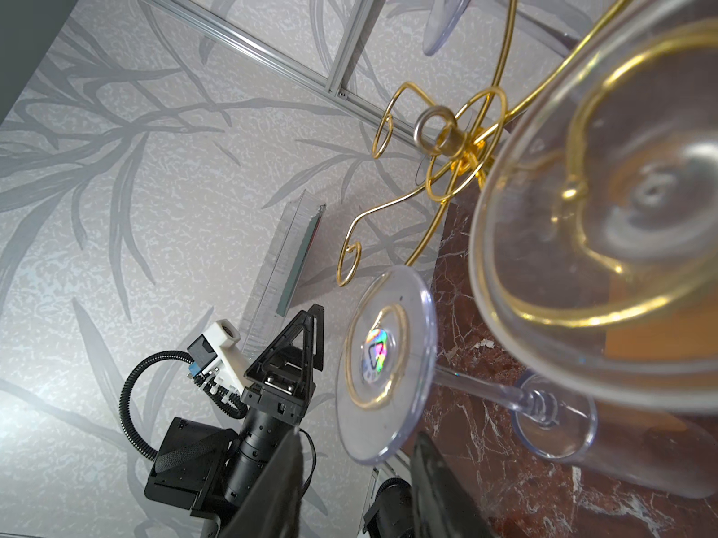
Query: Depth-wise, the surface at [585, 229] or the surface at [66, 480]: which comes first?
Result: surface at [585, 229]
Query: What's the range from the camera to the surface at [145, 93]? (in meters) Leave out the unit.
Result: 0.655
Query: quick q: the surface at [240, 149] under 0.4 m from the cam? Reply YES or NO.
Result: NO
